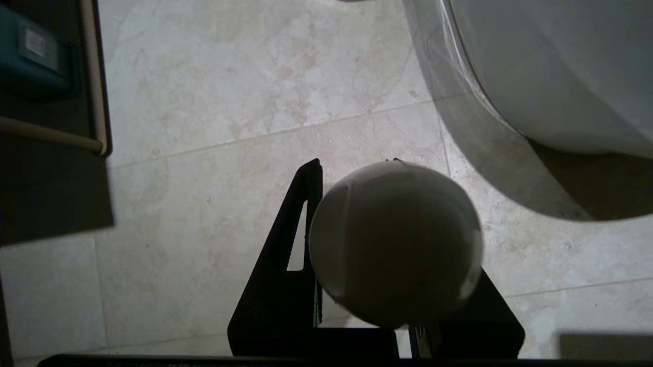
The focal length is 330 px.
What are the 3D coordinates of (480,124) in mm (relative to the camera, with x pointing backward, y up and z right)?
(-493, 90, 229)

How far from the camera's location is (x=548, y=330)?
0.464 metres

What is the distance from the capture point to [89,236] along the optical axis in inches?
22.70

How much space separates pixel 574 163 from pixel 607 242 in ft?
0.391

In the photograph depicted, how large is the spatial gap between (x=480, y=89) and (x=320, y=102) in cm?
24.3

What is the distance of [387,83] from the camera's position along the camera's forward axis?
51.6cm

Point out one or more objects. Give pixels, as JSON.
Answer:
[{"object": "brush", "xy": [395, 244]}]

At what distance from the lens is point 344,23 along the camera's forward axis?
0.530 meters

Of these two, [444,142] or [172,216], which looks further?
[172,216]

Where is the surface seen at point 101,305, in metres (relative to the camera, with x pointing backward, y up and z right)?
(-0.566, -0.210, -0.391)

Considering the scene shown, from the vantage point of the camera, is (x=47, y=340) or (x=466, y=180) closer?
(x=466, y=180)

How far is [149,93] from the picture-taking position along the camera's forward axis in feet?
1.885

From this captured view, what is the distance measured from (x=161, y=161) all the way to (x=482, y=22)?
0.523 meters

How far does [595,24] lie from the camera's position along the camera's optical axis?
0.230m

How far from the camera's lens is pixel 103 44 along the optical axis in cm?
59.4

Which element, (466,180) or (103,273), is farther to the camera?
(103,273)

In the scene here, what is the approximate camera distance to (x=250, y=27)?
55.3 centimetres

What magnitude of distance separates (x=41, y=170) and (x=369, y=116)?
60.0 cm
